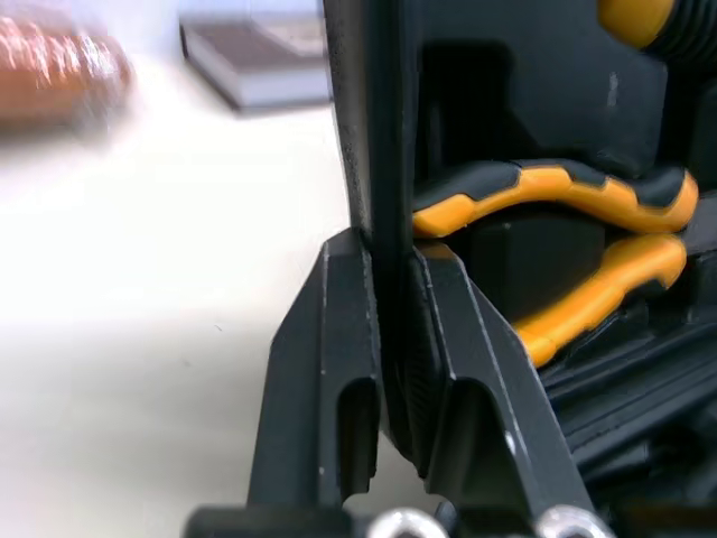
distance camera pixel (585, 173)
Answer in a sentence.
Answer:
I'd estimate 9.5cm.
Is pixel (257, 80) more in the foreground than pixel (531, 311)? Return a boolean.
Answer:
False
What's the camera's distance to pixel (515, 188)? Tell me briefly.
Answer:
About 8.7cm from the camera.
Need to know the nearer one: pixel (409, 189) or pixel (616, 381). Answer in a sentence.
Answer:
Pixel (409, 189) sits closer.
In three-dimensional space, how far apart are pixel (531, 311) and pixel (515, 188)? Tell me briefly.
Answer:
2.9cm
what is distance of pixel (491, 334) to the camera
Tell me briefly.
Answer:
About 6.3cm.
